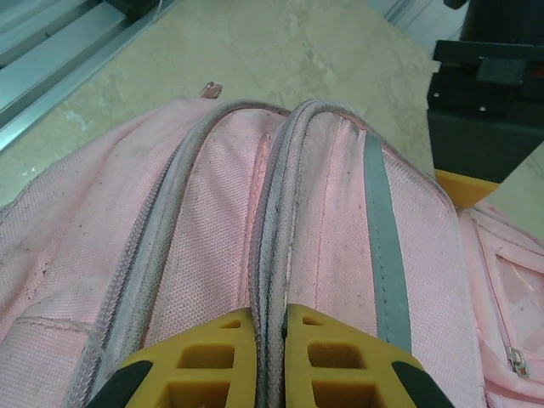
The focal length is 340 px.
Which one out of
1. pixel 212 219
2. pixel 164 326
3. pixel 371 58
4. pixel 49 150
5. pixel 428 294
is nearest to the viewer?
pixel 164 326

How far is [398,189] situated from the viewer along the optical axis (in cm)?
15.4

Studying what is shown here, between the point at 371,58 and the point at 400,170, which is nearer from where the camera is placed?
the point at 400,170

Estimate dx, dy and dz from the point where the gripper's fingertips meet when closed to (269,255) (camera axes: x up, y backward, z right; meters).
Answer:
(0.019, 0.000, -0.001)

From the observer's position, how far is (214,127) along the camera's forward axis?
0.131m

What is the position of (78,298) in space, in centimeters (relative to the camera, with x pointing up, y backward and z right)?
(-3.0, -10.3, -5.9)

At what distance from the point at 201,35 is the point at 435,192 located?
0.271 meters

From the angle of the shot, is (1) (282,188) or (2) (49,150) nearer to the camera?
(1) (282,188)

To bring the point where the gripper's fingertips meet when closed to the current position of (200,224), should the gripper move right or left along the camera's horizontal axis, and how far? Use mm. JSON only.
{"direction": "left", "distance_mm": 23}

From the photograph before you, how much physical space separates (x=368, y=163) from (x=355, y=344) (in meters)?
0.098

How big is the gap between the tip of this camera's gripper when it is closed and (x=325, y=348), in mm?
25

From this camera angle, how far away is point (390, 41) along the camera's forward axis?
0.528 meters

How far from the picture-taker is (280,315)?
0.268ft

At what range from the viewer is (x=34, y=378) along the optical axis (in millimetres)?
92

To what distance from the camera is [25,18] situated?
246 mm

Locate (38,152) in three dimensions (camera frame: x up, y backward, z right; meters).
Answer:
(0.031, -0.210, -0.146)

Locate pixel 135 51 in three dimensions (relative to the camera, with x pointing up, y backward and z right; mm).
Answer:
(127, -281, -114)

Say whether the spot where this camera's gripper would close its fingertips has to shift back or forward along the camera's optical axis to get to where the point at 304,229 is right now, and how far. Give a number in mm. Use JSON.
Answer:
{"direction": "forward", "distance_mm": 25}

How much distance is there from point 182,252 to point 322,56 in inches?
14.97

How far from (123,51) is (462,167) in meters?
0.269

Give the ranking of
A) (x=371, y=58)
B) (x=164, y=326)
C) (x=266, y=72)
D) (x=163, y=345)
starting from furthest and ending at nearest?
(x=371, y=58) → (x=266, y=72) → (x=164, y=326) → (x=163, y=345)

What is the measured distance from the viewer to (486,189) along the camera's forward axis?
0.193 meters

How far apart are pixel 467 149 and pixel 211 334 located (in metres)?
0.181

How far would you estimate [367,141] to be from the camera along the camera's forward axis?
156 mm

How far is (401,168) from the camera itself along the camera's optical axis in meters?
0.160

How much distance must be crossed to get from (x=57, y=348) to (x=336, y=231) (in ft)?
0.320

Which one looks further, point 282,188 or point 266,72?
point 266,72
